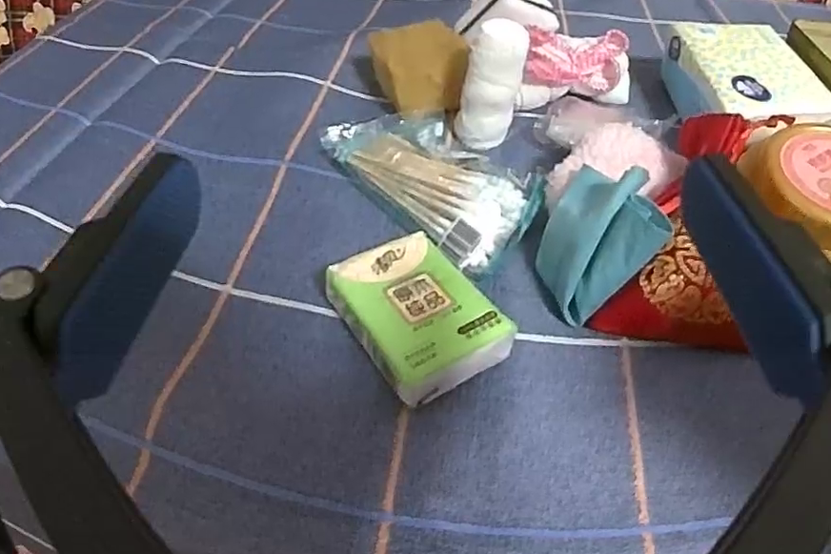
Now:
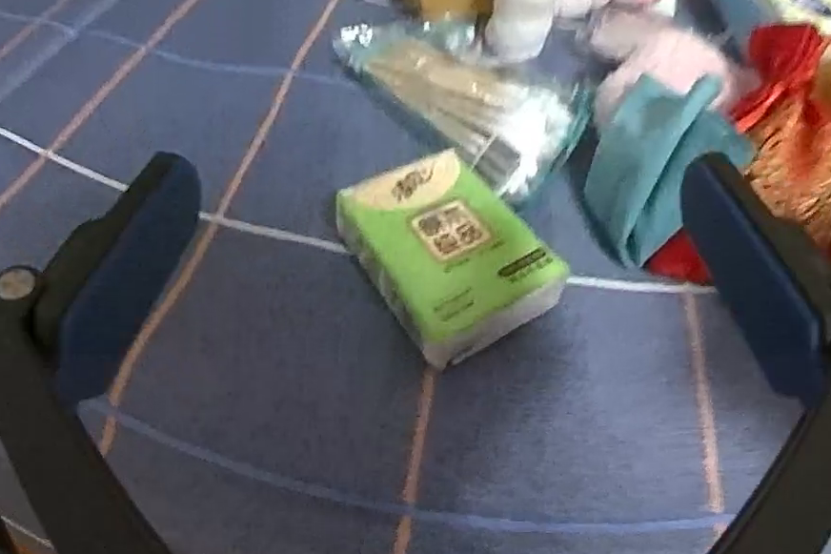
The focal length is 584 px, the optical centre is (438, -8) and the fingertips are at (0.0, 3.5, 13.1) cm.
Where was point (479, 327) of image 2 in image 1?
[442, 373]
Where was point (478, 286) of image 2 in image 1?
[441, 341]
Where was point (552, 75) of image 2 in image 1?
[508, 166]
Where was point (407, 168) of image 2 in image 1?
[384, 247]
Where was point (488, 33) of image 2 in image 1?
[456, 126]
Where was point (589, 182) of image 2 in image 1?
[539, 256]
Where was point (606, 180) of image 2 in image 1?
[552, 255]
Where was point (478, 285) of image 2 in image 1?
[441, 340]
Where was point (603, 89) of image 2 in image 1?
[552, 176]
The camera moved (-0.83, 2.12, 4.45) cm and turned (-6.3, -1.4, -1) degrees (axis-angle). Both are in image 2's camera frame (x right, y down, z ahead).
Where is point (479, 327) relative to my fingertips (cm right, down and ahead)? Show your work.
Match in image 1: (442, 373)
Lens distortion: too large to triangulate
Estimated depth ≈ 14.9 cm
Right of the camera ≈ 1.2 cm
Down from the camera ≈ 9.7 cm
Offset = (right, down, depth) - fingertips = (1.2, 9.7, 14.9) - (0.0, 3.5, 13.1) = (1.2, 6.2, 1.8) cm
Between the fingers? no
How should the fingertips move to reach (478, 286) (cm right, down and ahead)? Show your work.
Match in image 1: (441, 341)
Lens distortion: too large to triangulate
Estimated depth ≈ 15.7 cm
Right of the camera ≈ 1.2 cm
Down from the camera ≈ 8.7 cm
Offset = (right, down, depth) - fingertips = (1.2, 8.7, 15.7) - (0.0, 3.5, 13.1) = (1.2, 5.2, 2.6) cm
Between the fingers? no
